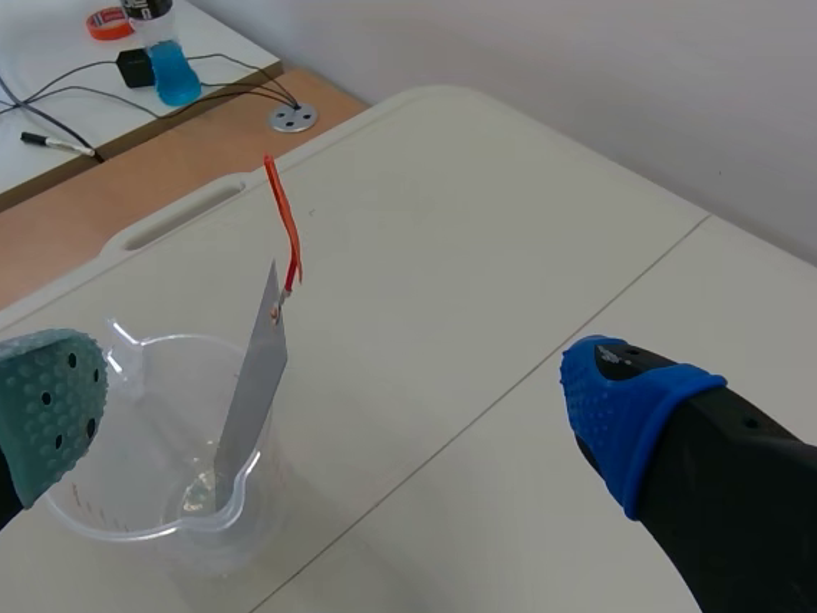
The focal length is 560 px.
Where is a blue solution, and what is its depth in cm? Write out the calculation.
Position in the image: (178, 85)
Opposite edges: (155, 80), (190, 66)
Size in pixels = √((190 − 155)² + (80 − 66)²) = 38 px
Real size ≈ 5.9 cm
Depth = focal length × real size / size in pixels = 560 × 5.9 / 38 = 86.9 cm
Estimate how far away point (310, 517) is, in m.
0.293
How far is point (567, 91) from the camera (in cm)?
60.4
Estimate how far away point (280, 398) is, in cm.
33.7
